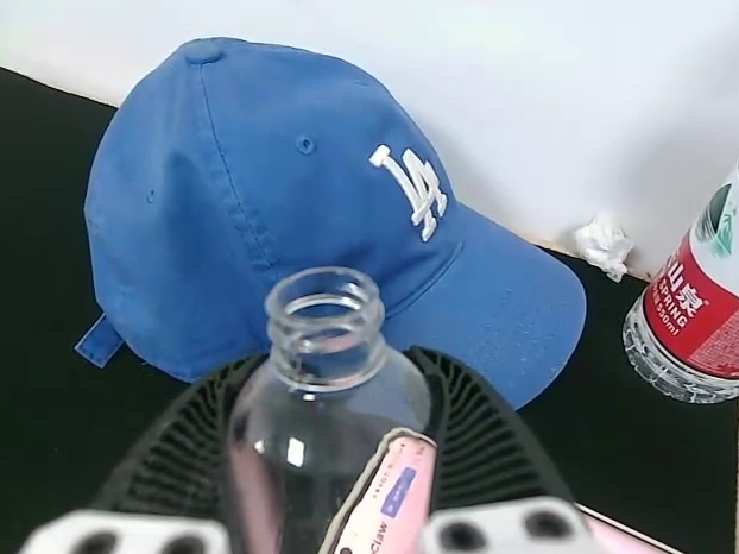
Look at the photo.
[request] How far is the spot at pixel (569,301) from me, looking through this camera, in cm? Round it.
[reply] 27 centimeters.
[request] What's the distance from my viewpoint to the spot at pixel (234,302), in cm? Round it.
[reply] 22 centimeters.
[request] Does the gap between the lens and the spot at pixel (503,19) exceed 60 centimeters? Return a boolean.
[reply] False
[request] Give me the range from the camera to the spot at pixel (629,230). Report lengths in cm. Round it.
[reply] 32 centimeters.
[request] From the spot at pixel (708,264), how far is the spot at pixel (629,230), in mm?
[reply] 136 millimeters.
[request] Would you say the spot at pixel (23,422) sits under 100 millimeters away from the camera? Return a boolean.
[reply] False
